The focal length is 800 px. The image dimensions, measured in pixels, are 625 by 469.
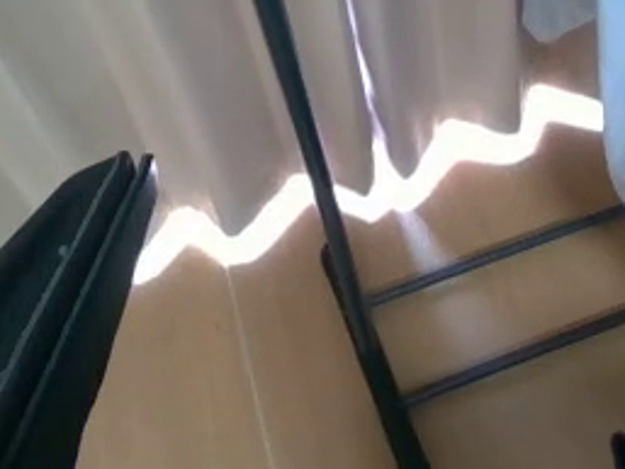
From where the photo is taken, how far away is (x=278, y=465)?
108.6 centimetres

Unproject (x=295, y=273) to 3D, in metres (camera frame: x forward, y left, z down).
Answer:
(1.196, 0.022, 0.057)

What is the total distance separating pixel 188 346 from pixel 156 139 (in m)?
0.331

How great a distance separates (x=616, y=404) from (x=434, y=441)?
249 mm

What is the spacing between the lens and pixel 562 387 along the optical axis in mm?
1055

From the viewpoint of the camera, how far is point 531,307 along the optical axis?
1.108m

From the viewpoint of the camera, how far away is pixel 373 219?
1213mm

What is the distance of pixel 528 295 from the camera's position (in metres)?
1.116

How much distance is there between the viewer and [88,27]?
824 mm

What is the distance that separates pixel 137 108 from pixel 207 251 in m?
0.346

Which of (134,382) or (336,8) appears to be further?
(134,382)

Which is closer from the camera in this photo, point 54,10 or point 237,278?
point 54,10

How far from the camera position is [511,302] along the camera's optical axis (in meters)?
1.116

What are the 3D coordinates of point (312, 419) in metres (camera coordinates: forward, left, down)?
(1.101, -0.003, 0.253)

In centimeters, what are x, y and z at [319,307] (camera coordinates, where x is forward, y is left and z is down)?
(116.5, -1.4, 10.5)

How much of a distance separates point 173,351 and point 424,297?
371mm

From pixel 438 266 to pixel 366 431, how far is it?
261mm

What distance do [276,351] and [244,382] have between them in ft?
0.203

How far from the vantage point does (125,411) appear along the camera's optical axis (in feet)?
3.778

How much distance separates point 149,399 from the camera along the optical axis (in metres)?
1.148
